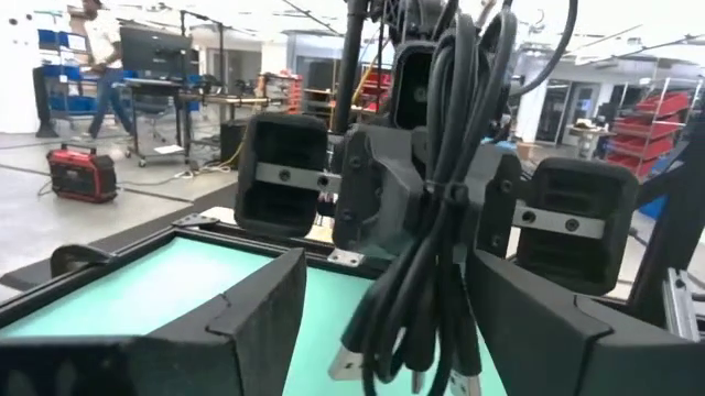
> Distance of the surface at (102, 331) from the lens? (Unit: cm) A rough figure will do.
39 cm.
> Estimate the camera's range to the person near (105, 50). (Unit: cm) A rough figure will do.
411 cm.
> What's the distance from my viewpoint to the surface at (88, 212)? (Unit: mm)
2566 mm.
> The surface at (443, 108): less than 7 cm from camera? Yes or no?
No.
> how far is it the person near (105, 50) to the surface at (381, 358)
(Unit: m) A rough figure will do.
5.28 m.
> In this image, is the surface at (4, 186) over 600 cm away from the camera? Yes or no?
No.
